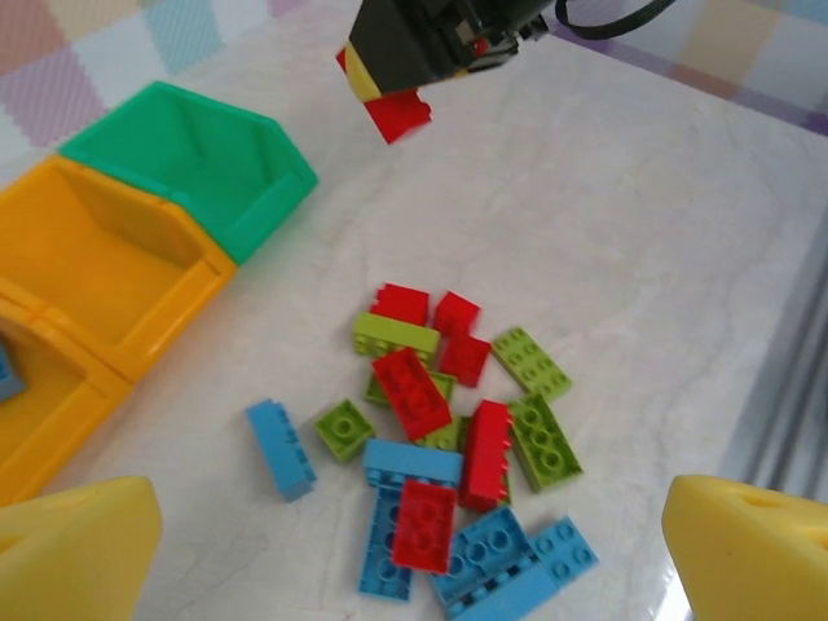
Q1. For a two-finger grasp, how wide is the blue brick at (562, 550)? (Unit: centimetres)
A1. 3.0 cm

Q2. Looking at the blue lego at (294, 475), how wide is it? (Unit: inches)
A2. 0.9 in

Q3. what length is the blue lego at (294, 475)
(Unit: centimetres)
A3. 6.8 cm

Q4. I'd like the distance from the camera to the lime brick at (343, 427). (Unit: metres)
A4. 0.356 m

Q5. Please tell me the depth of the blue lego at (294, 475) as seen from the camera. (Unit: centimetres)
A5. 32.2 cm

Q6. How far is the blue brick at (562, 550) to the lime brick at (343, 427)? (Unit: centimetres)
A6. 16.1 cm

